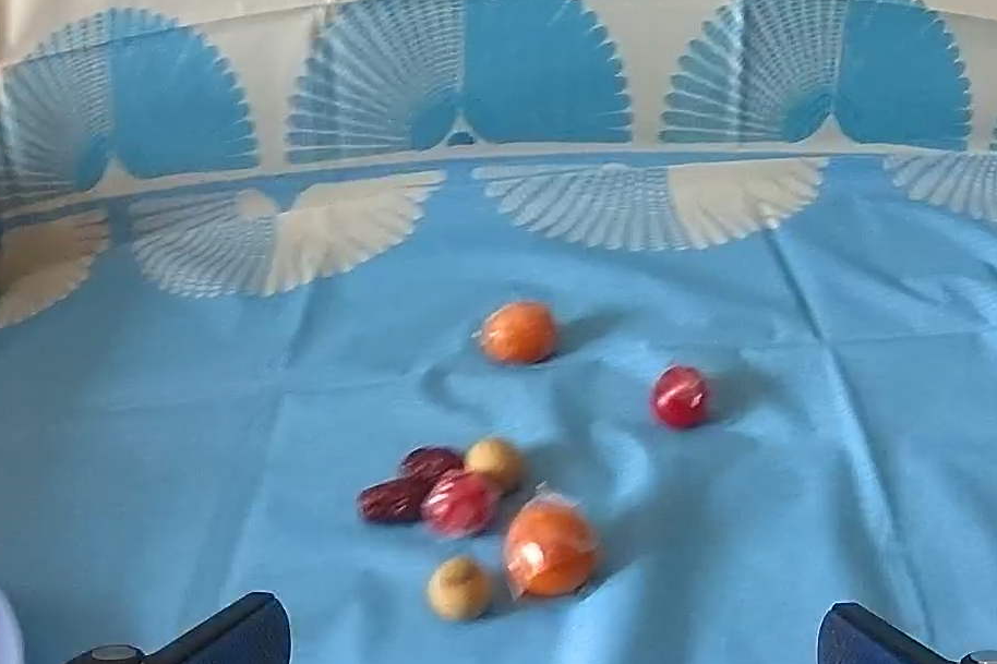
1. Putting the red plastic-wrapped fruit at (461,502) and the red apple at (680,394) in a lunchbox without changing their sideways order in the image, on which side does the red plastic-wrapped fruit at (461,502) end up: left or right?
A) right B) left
B)
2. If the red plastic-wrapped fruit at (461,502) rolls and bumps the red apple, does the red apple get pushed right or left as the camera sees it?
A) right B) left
A)
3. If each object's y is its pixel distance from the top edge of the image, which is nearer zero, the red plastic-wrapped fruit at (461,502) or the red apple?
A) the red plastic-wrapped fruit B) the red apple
B)
